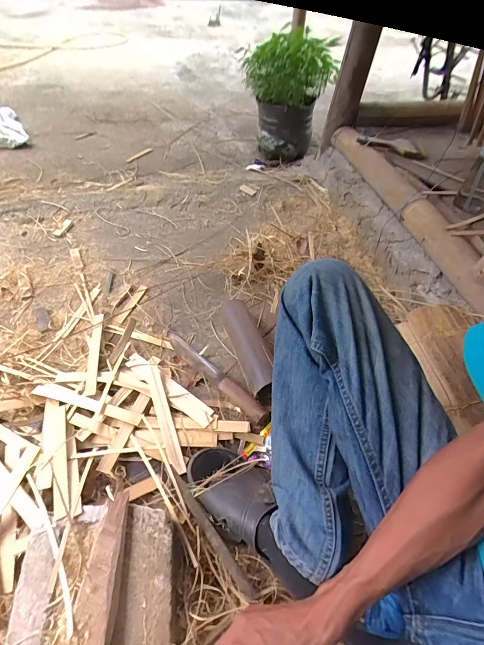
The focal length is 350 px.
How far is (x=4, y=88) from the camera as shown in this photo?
5.842 feet

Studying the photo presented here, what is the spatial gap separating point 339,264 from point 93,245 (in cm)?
79.4

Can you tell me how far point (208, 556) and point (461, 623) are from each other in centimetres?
33.7

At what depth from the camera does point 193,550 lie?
0.52 m

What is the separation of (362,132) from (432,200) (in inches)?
13.53

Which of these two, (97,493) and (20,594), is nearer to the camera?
(20,594)

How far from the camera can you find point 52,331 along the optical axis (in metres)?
0.81

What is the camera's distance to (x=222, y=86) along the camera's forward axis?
1935mm

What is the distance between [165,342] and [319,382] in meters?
0.46

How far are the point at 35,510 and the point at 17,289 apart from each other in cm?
57.5

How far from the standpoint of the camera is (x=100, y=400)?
27.11 inches

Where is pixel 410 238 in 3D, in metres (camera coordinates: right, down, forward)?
(0.445, -0.223, 0.937)

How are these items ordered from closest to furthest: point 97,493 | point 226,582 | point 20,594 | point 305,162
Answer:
point 20,594
point 226,582
point 97,493
point 305,162

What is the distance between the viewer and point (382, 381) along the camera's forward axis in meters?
0.42

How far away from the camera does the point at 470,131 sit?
1182 mm

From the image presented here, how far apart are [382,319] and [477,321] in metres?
0.43

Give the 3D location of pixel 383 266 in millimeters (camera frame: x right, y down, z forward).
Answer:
(406, -161, 1018)

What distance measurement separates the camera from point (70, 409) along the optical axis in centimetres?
66.2

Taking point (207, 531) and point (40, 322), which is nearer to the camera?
point (207, 531)

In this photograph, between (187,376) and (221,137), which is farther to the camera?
(221,137)

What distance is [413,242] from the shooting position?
0.92m

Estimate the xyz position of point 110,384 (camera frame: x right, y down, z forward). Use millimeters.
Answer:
(-265, 125, 716)

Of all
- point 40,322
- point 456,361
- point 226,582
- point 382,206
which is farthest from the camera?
point 382,206
